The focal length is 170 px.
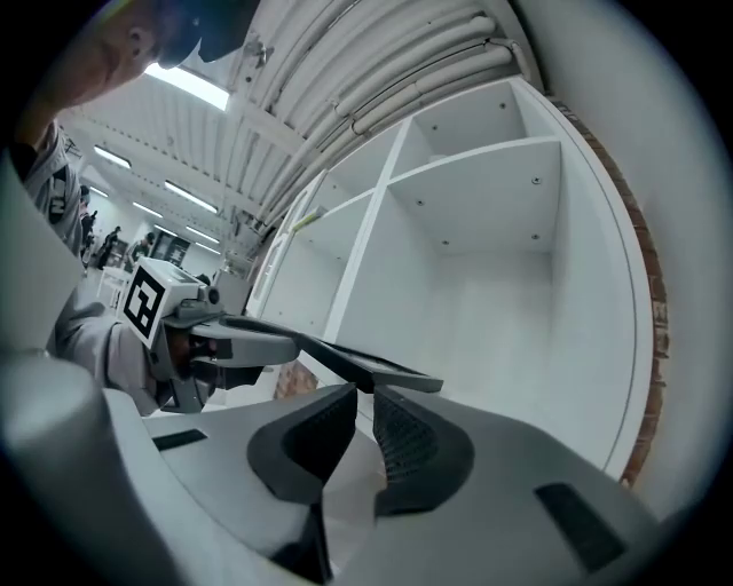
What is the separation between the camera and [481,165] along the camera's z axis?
0.559ft

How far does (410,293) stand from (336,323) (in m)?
0.168

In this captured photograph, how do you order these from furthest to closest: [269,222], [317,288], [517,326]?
[269,222] > [317,288] > [517,326]

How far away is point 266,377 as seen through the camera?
0.783 meters

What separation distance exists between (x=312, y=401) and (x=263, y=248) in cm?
373.5

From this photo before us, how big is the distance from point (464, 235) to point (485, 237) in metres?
0.042

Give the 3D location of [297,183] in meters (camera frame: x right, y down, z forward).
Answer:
(-0.727, -1.163, 1.541)

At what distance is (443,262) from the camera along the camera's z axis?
1.357 feet

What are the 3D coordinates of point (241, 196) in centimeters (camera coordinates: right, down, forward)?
(-232.3, -183.1, 251.0)

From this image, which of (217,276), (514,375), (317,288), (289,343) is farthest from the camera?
(217,276)

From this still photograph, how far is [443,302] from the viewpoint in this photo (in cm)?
38.4

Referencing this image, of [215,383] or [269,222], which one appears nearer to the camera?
[215,383]

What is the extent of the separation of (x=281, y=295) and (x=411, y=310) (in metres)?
0.435

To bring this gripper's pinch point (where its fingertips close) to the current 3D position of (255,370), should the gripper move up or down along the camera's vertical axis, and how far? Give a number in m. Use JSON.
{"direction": "down", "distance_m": 0.036}

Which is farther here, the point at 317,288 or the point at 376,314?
the point at 317,288

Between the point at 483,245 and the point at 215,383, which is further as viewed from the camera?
the point at 483,245

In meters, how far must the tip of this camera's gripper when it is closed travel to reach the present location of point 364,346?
0.142

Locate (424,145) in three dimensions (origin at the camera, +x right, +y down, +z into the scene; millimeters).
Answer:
(150, -394, 358)

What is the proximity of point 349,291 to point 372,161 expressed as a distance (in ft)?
1.810

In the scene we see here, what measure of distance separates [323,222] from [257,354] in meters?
0.398

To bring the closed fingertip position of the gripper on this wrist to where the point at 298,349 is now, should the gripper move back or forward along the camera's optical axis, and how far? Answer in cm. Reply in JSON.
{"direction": "forward", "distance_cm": 5.4}

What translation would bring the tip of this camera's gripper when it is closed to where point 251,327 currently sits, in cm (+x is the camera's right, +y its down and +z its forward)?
(-12.7, -1.6, 7.0)

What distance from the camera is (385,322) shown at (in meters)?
0.278

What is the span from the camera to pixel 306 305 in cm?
61.3

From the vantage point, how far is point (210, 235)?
149.39 inches

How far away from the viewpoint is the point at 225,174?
1965mm

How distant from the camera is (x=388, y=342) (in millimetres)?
287
